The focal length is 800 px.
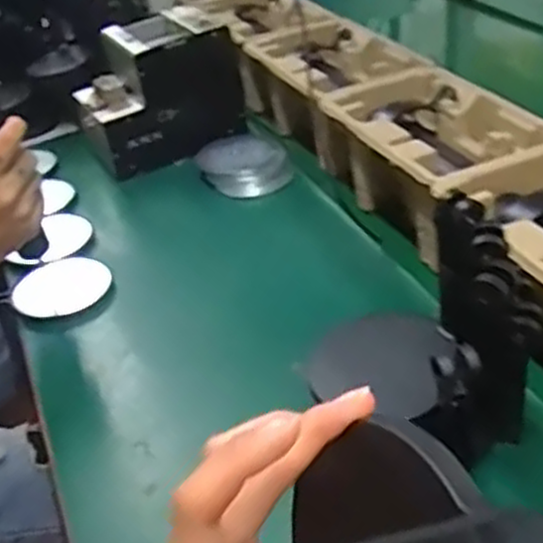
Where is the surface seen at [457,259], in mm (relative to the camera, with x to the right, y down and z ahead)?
(111, -7, 483)

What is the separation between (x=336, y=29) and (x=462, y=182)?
16.74 inches

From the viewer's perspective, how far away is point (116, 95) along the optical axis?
3.096 ft

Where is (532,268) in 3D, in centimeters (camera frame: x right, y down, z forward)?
(18.0, -0.2, 55.7)

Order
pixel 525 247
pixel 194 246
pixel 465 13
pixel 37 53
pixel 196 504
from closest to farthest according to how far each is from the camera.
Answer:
pixel 196 504 → pixel 525 247 → pixel 194 246 → pixel 37 53 → pixel 465 13

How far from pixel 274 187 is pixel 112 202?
19.1 centimetres

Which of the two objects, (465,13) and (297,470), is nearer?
(297,470)

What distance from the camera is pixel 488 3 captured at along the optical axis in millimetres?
1385

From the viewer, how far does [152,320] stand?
29.31 inches

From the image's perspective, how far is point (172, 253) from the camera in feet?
2.72

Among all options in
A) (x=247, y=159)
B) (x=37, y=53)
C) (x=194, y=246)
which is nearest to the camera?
(x=194, y=246)

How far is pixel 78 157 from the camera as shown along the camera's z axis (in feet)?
3.42

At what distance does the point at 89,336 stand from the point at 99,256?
0.417 feet

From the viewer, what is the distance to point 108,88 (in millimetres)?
951

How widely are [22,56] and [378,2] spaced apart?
0.84m

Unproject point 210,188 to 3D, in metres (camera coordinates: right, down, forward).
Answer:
(-0.069, -0.095, 0.907)

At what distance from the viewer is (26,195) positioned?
0.67 metres

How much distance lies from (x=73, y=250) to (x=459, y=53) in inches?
36.82

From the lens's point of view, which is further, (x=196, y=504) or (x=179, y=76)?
(x=179, y=76)

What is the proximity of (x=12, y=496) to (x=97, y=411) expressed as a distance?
0.751 feet

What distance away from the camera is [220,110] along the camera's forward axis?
38.96 inches

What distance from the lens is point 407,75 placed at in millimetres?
850

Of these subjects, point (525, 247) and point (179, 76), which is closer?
point (525, 247)
